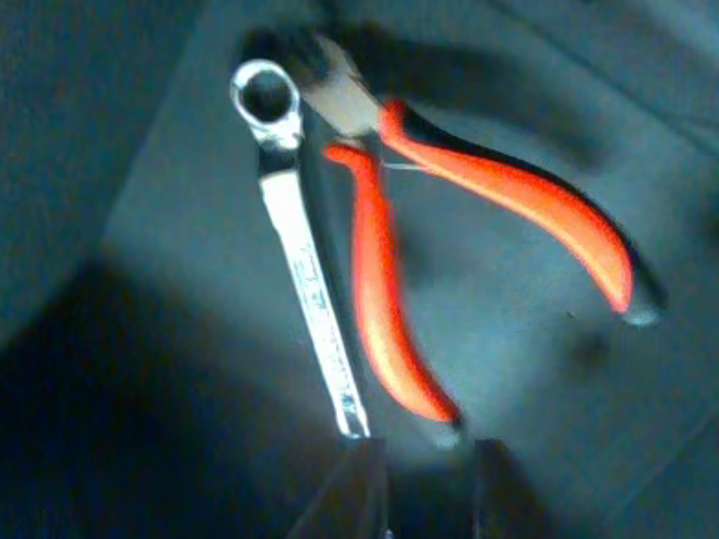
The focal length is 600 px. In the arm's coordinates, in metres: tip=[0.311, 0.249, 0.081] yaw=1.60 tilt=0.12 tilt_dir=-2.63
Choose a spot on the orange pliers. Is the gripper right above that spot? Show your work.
Orange pliers: at (493, 175)
Going straight down, the gripper lands at: (447, 273)
Error right in the image ≈ 0.011 m
Error up in the image ≈ 0.034 m
Image right, in the arm's axes = (cos(yaw), sin(yaw)) = (cos(1.60), sin(1.60)) = (-0.029, 1.000)
Image up, in the arm's axes = (-sin(yaw), cos(yaw)) = (-1.000, -0.029)
Move = error right × image right + error up × image up = 0.011 × (-0.029, 1.000) + 0.034 × (-1.000, -0.029) = (-0.034, 0.010) m
Target = tip + move = (0.311, 0.249) + (-0.034, 0.010) = (0.277, 0.259) m
Length of the move = √((-0.034)² + 0.010²) = 0.035 m
Lined up (within 0.02 m)? 0.035 ≥ 0.02, so no
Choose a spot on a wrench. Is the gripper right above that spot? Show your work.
Wrench: at (263, 94)
Going straight down, the gripper lands at: (447, 273)
Error right in the image ≈ -0.050 m
Error up in the image ≈ 0.052 m
Image right, in the arm's axes = (cos(yaw), sin(yaw)) = (cos(1.60), sin(1.60)) = (-0.029, 1.000)
Image up, in the arm's axes = (-sin(yaw), cos(yaw)) = (-1.000, -0.029)
Move = error right × image right + error up × image up = -0.050 × (-0.029, 1.000) + 0.052 × (-1.000, -0.029) = (-0.051, -0.052) m
Target = tip + move = (0.311, 0.249) + (-0.051, -0.052) = (0.260, 0.197) m
Length of the move = √((-0.051)² + (-0.052)²) = 0.073 m
Lined up (within 0.02 m)? 0.073 ≥ 0.02, so no
